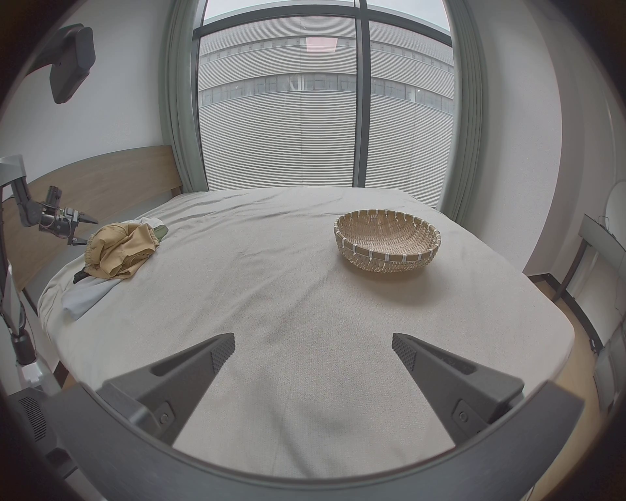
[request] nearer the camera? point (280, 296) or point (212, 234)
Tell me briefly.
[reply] Looks like point (280, 296).
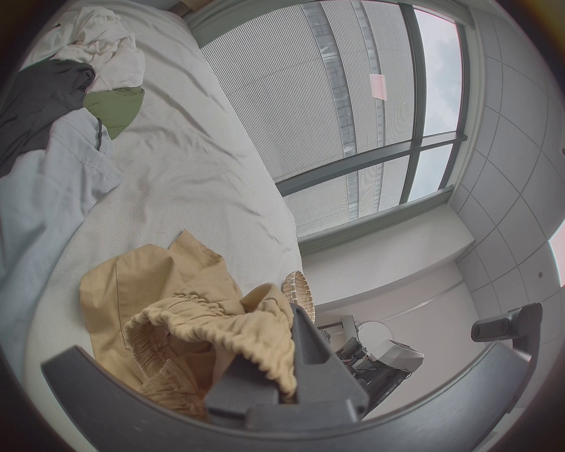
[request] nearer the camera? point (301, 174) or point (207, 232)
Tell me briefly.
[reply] Looks like point (207, 232).
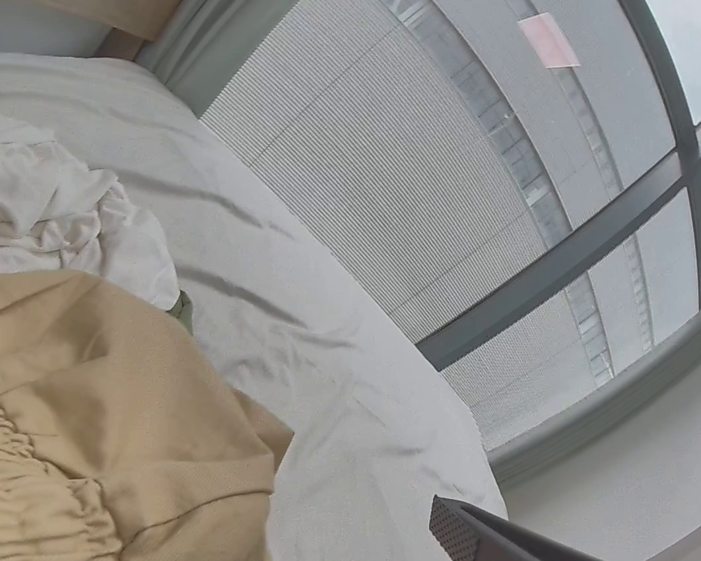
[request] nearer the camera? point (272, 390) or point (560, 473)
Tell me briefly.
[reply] Looks like point (272, 390).
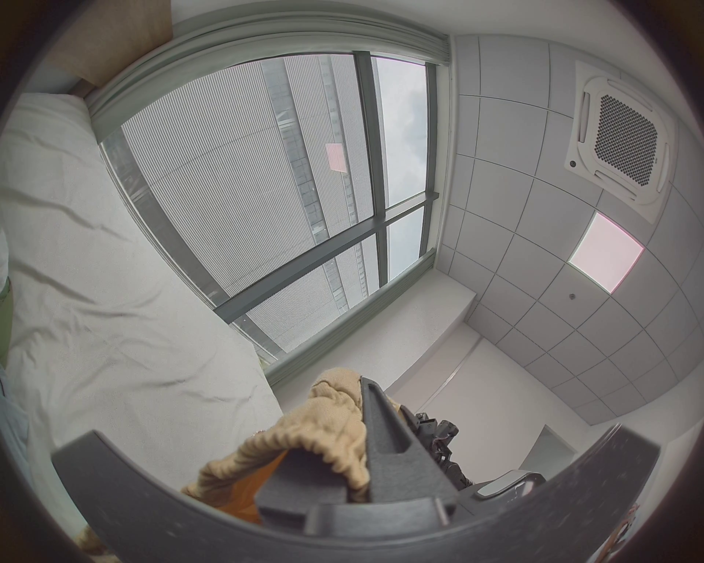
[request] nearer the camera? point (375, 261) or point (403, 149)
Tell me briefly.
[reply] Looks like point (403, 149).
